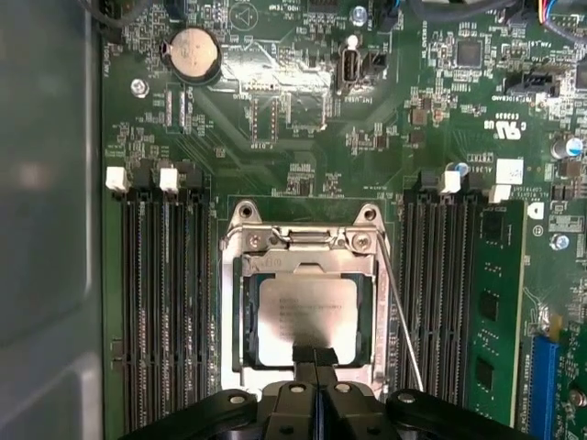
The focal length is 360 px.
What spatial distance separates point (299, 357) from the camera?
0.483 ft

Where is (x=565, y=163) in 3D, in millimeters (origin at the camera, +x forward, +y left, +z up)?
(169, -128, 29)

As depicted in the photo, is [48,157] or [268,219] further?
[268,219]

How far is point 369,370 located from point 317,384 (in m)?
0.05

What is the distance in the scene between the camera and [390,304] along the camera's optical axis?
0.555 ft

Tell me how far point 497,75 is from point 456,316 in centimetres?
11.5

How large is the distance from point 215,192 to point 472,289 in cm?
12.6

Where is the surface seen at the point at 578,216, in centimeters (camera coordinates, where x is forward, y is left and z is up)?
(17.5, -13.9, 0.4)

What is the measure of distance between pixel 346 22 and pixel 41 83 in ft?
0.41

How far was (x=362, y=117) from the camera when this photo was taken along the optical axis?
0.543ft

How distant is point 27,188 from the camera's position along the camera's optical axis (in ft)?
0.38

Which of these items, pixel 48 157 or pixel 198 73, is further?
pixel 198 73

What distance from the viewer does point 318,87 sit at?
163 mm

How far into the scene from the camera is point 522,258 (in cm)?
13.9

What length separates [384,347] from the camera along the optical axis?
0.559ft

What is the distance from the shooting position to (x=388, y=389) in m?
0.17

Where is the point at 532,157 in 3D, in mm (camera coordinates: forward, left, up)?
(172, -114, 32)

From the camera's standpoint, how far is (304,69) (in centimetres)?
16.2

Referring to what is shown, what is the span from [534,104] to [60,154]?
8.13 inches

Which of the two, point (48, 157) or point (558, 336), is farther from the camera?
point (558, 336)
